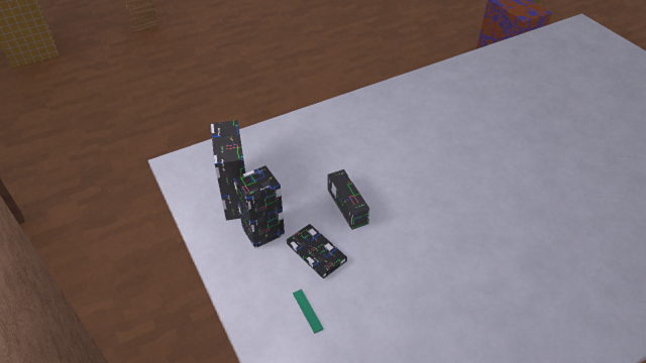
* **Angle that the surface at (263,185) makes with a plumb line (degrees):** 88 deg
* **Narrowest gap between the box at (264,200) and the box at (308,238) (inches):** 0.9 in
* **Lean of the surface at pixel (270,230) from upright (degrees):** 0 deg
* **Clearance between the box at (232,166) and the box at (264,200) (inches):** 0.8 in
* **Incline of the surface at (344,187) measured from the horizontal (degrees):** 0 deg
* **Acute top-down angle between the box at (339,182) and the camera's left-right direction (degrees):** 66 deg
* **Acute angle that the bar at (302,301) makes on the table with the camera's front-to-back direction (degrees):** 27 deg
